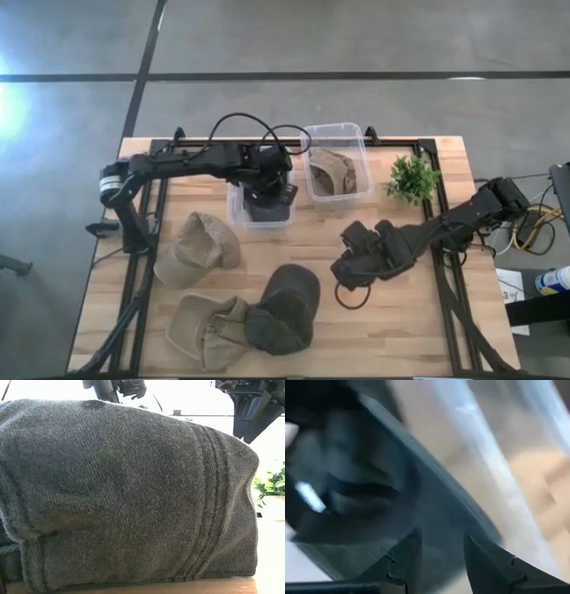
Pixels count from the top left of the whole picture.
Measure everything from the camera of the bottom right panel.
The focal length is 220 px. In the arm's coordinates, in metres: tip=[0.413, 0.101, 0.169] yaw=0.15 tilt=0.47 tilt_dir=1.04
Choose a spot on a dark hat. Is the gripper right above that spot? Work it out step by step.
Dark hat: pixel (345, 493)
Going straight down, the gripper lands at: (394, 518)
Gap right in the picture ≈ -0.055 m
Gap up in the picture ≈ 0.027 m
Picture right, in the arm's axes = (cos(yaw), sin(yaw)) = (cos(0.15), sin(0.15)) = (0.989, 0.149)
Picture up, in the arm's axes = (-sin(yaw), cos(yaw)) = (-0.149, 0.989)
Move = gap right × picture right + gap up × picture up = -0.055 × (0.989, 0.149) + 0.027 × (-0.149, 0.989) = (-0.058, 0.019) m
Goal = tip + move = (0.413, 0.101) + (-0.058, 0.019) = (0.355, 0.120) m
Length of the move = √((-0.058)² + 0.019²) = 0.061 m
Lined up (within 0.02 m)? 0.061 ≥ 0.02, so no
